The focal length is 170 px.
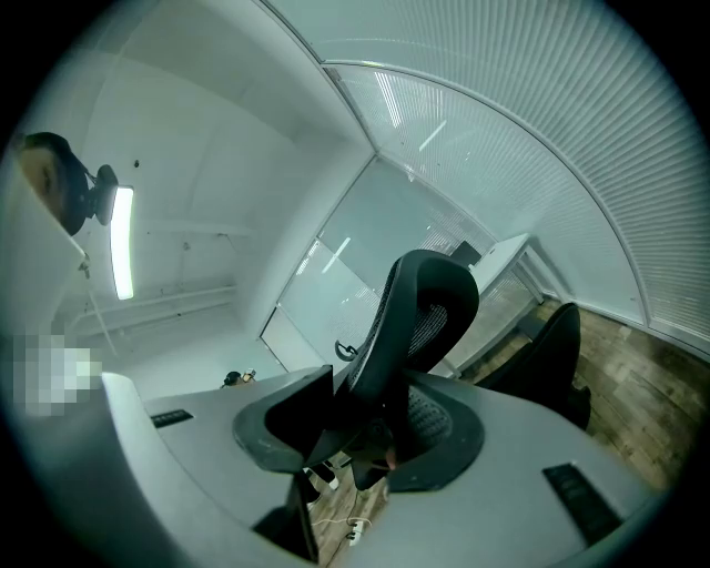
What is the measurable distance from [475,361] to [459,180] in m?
1.80

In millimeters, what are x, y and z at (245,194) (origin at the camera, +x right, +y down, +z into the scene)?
(-1807, -1444, 2242)

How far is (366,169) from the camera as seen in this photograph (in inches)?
70.61

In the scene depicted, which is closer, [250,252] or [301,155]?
[301,155]

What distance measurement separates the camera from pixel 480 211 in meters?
1.18

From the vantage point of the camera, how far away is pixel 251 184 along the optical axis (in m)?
2.20

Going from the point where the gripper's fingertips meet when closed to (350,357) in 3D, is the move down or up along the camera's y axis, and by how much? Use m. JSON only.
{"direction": "down", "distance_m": 0.458}

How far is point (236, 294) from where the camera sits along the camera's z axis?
303.2 centimetres

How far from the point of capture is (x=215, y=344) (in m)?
2.40

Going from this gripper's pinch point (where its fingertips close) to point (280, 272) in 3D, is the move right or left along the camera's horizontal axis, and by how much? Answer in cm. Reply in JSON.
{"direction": "left", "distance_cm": 118.7}

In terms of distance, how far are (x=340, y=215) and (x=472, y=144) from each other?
158.7 centimetres

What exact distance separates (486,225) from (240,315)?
4.24 m

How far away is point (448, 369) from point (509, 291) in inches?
43.21

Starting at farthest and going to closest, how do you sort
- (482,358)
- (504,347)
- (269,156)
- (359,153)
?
1. (269,156)
2. (359,153)
3. (482,358)
4. (504,347)

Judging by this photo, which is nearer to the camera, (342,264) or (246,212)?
(342,264)

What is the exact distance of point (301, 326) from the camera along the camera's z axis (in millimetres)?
2434

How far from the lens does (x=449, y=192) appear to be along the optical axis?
1344 millimetres

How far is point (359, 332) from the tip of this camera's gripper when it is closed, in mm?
2034

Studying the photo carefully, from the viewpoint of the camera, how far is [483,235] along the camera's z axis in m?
1.41

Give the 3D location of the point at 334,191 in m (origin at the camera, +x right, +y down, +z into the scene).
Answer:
(-0.290, -1.182, 1.981)

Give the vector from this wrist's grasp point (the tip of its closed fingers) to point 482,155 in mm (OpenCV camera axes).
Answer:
(708, -770, 566)

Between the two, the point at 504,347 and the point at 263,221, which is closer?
the point at 504,347

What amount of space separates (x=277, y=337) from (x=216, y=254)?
1.86m

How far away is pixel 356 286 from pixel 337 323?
57.3 cm

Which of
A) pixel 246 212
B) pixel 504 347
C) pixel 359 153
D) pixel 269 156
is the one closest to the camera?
pixel 504 347

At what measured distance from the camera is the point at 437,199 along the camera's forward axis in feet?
5.06

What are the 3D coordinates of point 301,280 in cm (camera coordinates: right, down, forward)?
(-80.1, -4.9, 233.1)
